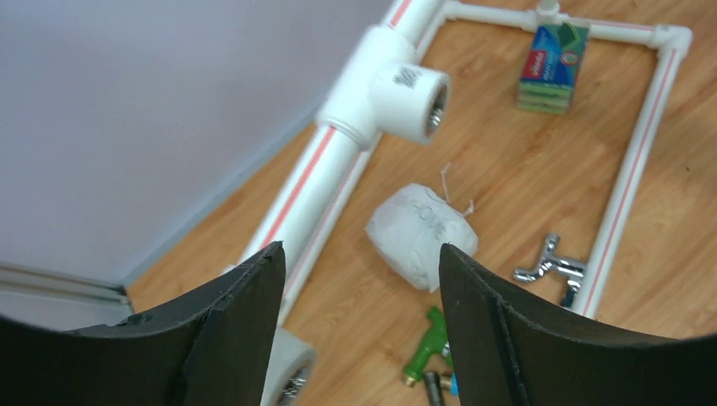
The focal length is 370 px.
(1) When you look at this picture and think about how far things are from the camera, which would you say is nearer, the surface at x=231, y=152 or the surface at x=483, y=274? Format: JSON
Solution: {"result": "surface at x=483, y=274"}
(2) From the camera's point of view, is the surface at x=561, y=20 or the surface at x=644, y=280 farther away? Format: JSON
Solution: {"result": "surface at x=561, y=20"}
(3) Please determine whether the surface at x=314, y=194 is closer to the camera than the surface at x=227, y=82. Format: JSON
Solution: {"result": true}
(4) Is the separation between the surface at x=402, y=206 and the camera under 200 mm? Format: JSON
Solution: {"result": false}
